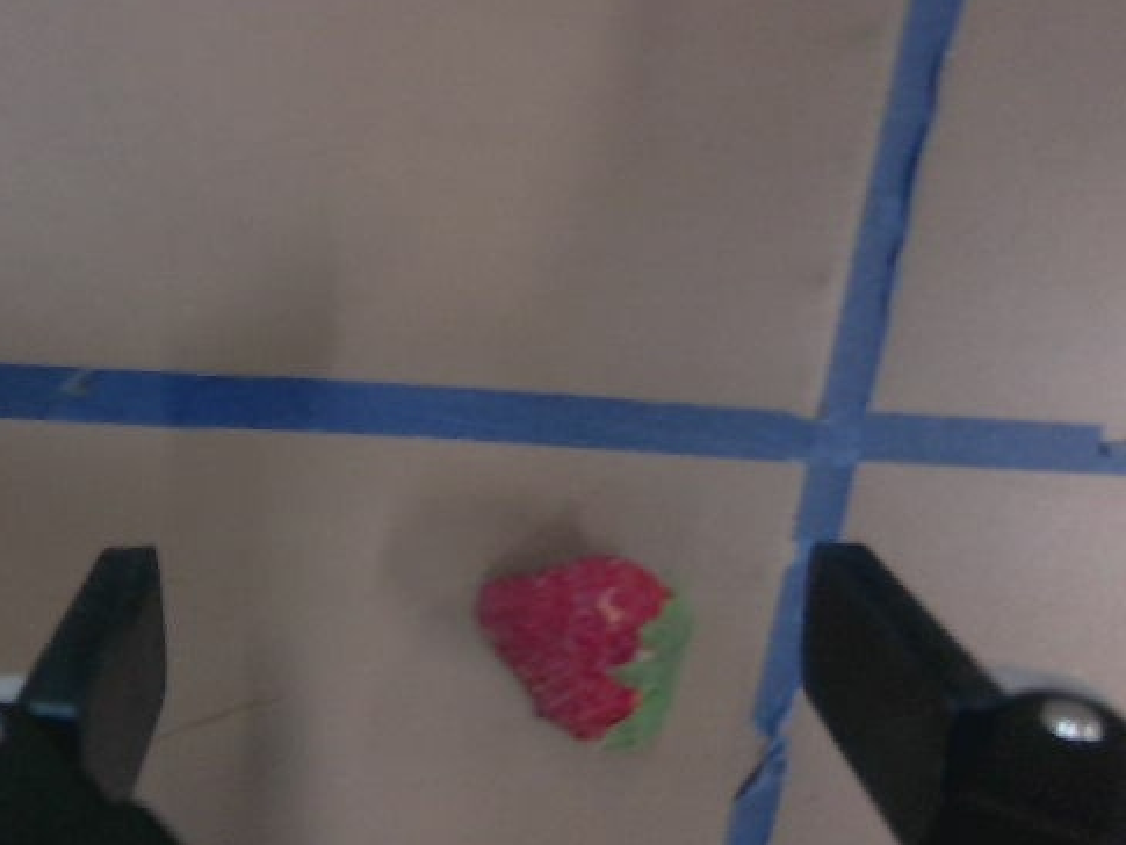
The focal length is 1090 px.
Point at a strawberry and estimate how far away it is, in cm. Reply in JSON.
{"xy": [593, 630], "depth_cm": 17.9}
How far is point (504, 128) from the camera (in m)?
0.183
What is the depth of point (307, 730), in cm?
20.7
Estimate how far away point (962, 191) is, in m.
0.195
